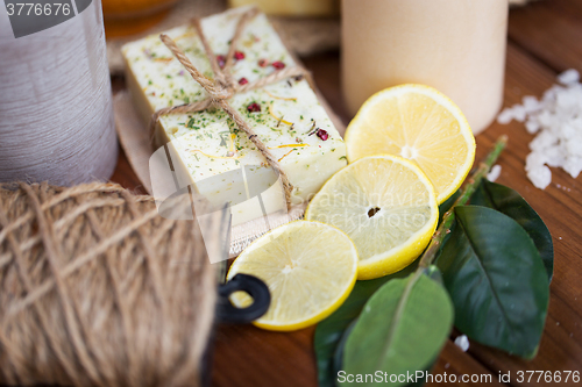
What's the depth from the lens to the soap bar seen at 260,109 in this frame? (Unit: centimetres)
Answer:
35.4 cm
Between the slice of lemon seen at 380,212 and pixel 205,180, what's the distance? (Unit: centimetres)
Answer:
7.6 cm
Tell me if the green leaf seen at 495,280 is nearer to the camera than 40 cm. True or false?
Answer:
true
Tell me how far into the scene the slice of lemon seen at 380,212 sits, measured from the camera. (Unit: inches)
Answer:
12.9 in
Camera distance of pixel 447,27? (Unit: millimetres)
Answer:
340 mm
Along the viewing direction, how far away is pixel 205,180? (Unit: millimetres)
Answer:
327 mm
